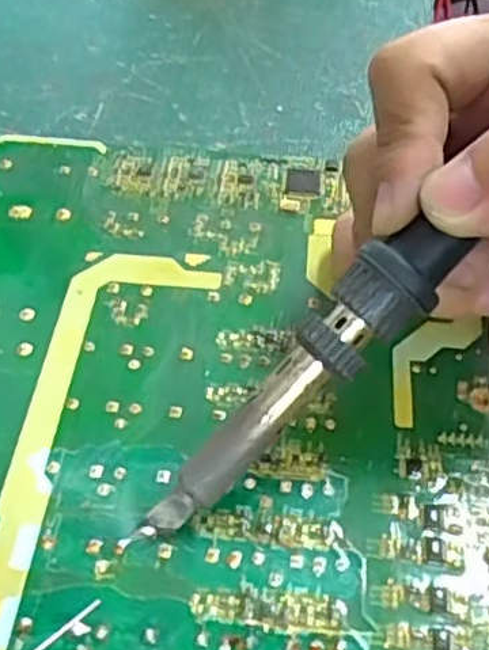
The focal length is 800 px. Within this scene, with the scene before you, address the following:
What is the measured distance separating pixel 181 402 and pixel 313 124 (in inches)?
6.83

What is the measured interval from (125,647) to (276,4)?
32.9 cm

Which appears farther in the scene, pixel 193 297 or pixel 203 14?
pixel 203 14

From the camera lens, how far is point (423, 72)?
184mm

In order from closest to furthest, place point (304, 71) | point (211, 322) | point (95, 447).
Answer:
point (95, 447) < point (211, 322) < point (304, 71)

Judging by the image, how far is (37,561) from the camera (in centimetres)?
20.1

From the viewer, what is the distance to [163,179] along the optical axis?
0.915 feet

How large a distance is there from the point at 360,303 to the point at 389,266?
11 mm

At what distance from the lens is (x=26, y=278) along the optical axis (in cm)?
25.2

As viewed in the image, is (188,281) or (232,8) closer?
(188,281)

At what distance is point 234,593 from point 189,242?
11.2 centimetres

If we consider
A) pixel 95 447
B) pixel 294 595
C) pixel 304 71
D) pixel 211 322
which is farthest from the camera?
pixel 304 71

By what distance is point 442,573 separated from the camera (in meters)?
0.199

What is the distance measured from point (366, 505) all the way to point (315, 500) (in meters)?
0.013

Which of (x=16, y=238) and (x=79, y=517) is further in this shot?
(x=16, y=238)

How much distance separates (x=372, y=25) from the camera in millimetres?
396

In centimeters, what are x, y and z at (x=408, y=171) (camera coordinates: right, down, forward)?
(3.9, -3.7, 18.7)

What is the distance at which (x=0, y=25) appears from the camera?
0.394 meters

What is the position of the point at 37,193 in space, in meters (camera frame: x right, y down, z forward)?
(-0.071, -0.046, 0.275)

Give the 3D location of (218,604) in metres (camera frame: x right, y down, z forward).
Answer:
(-0.006, 0.064, 0.195)

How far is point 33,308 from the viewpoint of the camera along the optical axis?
0.803ft

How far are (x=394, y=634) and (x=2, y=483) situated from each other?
10.3 cm

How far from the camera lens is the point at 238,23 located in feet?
1.304
